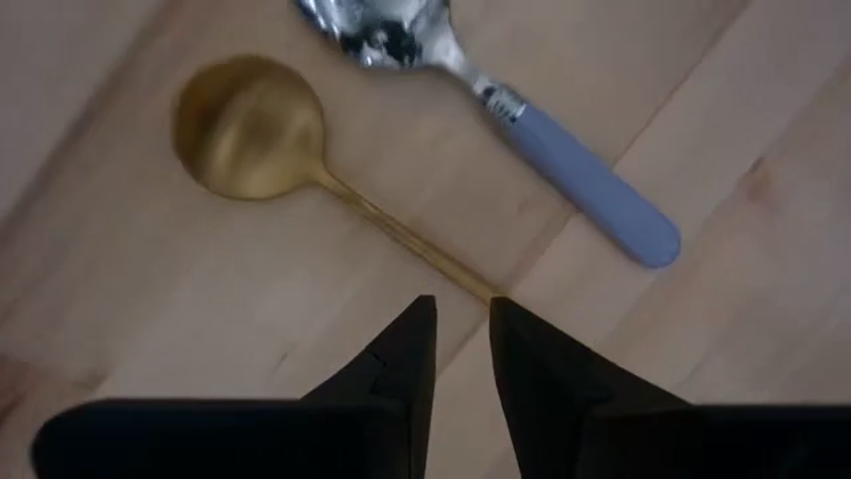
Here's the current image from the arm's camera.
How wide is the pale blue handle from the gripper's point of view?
17 mm.
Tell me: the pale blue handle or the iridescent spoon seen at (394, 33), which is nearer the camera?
The iridescent spoon.
